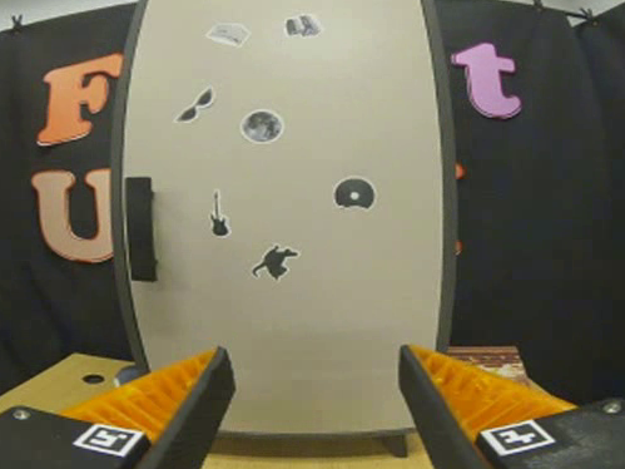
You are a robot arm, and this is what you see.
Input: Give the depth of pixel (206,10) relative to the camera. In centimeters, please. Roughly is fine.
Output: roughly 38 centimeters
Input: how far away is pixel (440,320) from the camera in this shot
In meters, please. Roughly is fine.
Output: roughly 0.41 meters
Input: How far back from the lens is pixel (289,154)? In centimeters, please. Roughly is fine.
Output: roughly 39 centimeters
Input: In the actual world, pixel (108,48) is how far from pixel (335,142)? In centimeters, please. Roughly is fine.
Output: roughly 90 centimeters
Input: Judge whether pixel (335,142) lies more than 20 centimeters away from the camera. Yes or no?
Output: yes
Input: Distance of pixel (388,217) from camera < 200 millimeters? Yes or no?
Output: no
